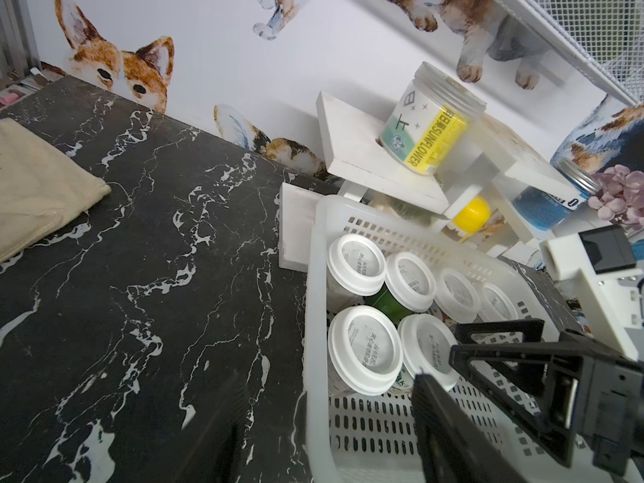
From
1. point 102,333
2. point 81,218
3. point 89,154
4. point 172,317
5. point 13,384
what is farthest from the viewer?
point 89,154

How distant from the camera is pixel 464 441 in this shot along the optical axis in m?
0.063

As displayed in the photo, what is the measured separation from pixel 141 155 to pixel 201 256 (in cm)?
17.1

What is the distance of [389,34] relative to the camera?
38.4 cm

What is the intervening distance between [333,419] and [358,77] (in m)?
0.437

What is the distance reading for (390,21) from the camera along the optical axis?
374 millimetres

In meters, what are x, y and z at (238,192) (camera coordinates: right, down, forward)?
(-0.123, -0.068, 0.405)

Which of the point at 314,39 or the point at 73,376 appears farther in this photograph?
the point at 314,39

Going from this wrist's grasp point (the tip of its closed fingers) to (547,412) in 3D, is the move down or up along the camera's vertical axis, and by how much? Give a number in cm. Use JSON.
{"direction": "down", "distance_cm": 5.7}

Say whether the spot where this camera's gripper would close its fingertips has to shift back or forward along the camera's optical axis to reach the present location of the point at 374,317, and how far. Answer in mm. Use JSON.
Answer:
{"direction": "forward", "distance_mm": 153}

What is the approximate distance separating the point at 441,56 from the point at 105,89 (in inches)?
20.18

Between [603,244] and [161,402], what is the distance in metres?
0.366

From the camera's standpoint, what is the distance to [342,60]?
0.408m

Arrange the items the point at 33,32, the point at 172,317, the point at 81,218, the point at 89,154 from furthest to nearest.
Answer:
the point at 33,32 → the point at 89,154 → the point at 81,218 → the point at 172,317

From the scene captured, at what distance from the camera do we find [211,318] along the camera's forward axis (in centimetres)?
27.9

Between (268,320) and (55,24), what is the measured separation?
484 mm

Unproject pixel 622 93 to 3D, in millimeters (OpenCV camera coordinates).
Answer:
(369, -170, 314)

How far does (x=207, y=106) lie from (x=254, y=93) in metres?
0.085

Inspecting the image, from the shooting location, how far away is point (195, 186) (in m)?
0.376

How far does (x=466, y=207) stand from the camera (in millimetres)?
420

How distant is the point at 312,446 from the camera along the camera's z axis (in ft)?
0.521

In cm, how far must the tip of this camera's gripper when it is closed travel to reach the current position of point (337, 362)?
13.1

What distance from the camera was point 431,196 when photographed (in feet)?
0.962

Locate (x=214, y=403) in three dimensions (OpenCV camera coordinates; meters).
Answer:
(-0.030, 0.043, 0.079)

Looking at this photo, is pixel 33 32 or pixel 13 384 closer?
pixel 13 384

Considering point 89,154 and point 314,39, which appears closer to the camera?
point 89,154

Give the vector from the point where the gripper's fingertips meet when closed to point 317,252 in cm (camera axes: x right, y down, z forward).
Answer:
(-0.8, -3.9, 15.5)
